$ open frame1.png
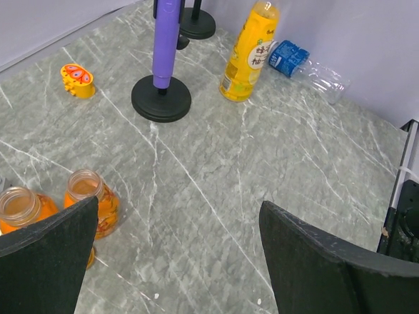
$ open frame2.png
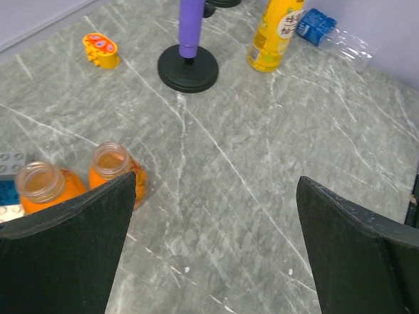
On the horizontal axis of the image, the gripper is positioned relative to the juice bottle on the right.
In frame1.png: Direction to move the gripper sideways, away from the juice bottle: right.
